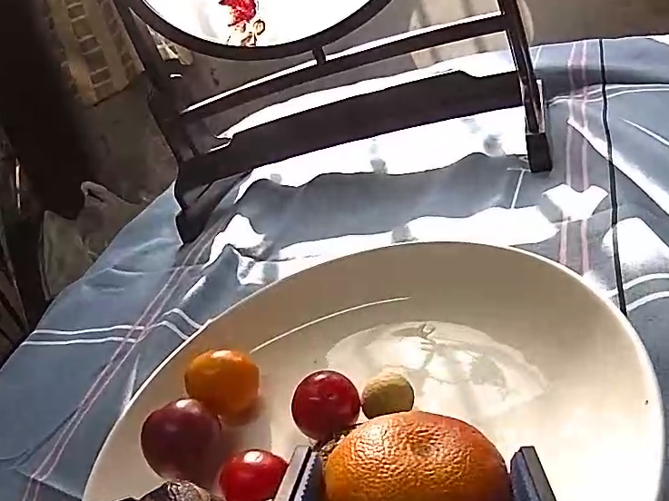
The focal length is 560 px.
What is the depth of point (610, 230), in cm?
29.9
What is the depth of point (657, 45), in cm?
53.6
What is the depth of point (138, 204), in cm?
118.9
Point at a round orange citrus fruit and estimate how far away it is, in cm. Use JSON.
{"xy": [220, 380], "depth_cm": 26.2}
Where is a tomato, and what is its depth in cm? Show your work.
Location: (325, 400)
Edge pixels: (293, 419), (356, 387)
Apparent size = √((356 - 293)² + (419 - 387)²) = 71 px
Real size ≈ 3.1 cm
Distance from the camera = focal length · real size / apparent size = 560 · 3.1 / 71 = 24.5 cm
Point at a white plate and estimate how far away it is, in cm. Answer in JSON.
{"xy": [506, 343], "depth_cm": 25.3}
